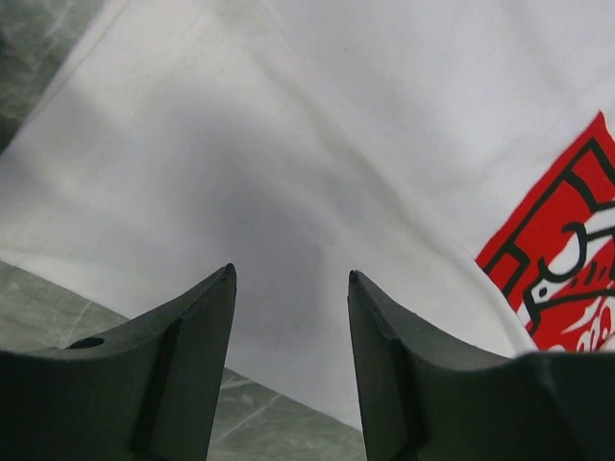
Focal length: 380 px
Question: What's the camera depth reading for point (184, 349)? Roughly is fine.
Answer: 0.09 metres

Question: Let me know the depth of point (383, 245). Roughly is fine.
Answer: 0.21 metres

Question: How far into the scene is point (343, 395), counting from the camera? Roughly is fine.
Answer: 0.23 metres

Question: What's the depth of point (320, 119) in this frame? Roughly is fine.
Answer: 0.17 metres

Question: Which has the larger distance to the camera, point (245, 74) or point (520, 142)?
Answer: point (520, 142)

